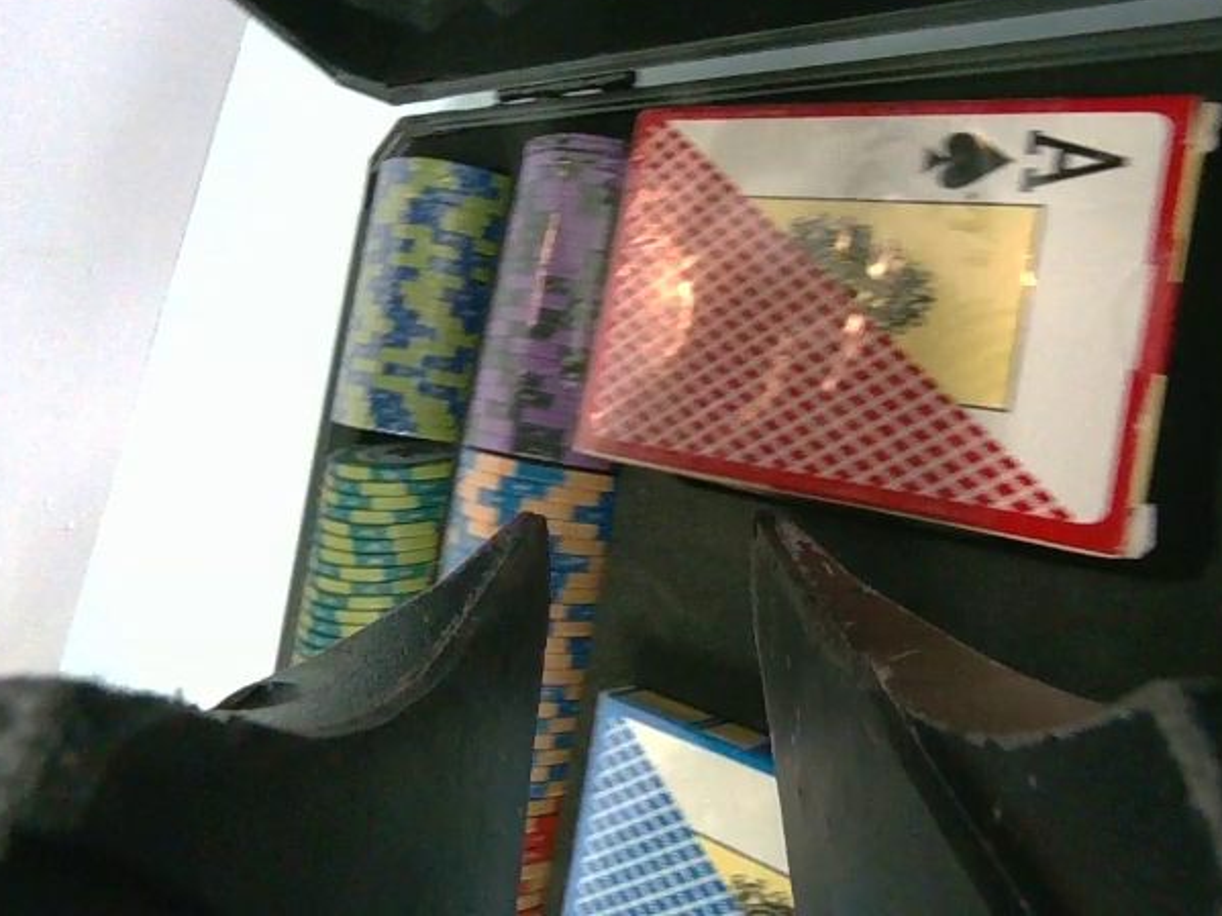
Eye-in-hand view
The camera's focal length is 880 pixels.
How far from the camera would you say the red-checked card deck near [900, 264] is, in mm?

The camera is 138 mm from the red-checked card deck near [900, 264].

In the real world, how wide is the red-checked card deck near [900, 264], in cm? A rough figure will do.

About 6 cm across.

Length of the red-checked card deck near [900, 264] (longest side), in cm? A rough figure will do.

Around 9 cm long.

